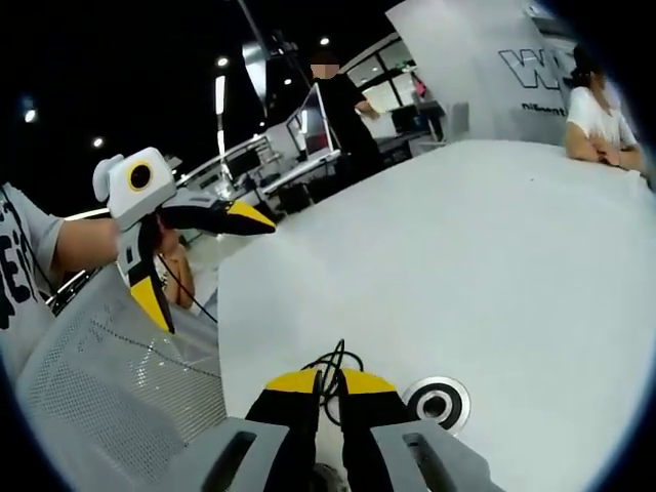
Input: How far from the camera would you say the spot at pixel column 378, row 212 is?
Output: 37cm
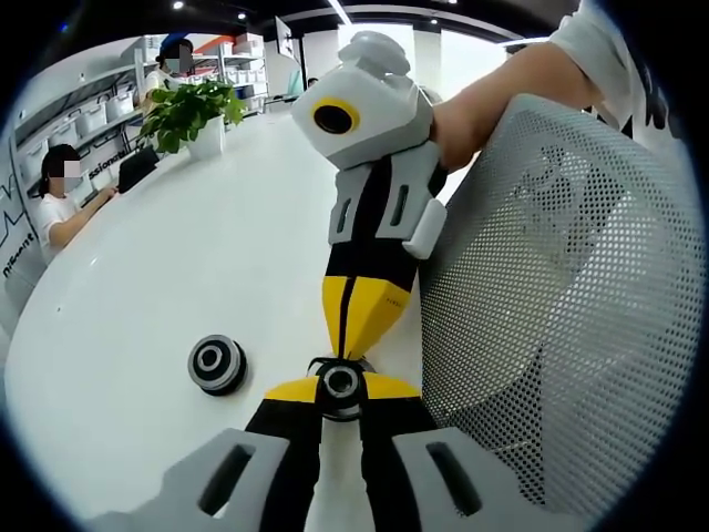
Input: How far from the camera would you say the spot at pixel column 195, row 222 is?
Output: 30cm
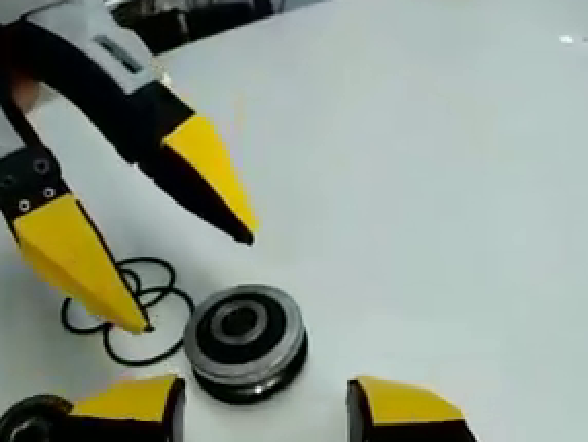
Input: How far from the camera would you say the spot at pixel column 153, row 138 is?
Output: 14cm
